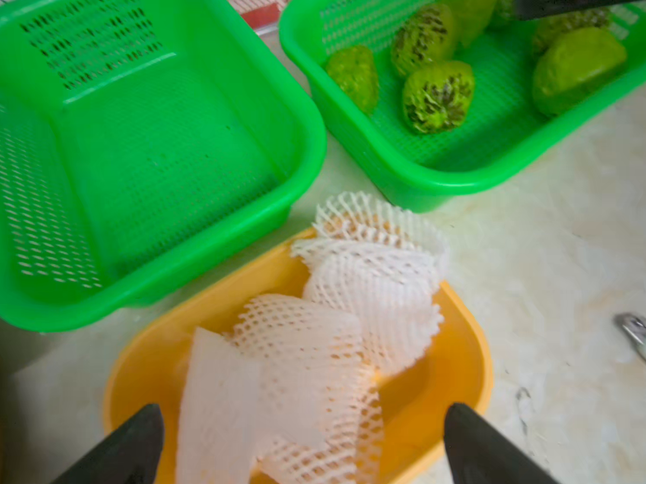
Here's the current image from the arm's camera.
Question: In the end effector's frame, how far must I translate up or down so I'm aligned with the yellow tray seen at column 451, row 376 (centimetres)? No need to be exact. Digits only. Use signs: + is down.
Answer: 8

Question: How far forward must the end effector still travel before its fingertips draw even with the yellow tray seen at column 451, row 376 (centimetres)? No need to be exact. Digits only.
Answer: 9

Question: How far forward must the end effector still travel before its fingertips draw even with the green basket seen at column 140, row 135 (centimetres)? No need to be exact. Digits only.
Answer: 32

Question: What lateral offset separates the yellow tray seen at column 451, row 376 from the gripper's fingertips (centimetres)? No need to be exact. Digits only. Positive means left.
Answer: -11

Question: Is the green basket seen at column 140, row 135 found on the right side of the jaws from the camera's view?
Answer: no

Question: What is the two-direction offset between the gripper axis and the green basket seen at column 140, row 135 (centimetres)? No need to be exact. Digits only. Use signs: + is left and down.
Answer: (20, -5)

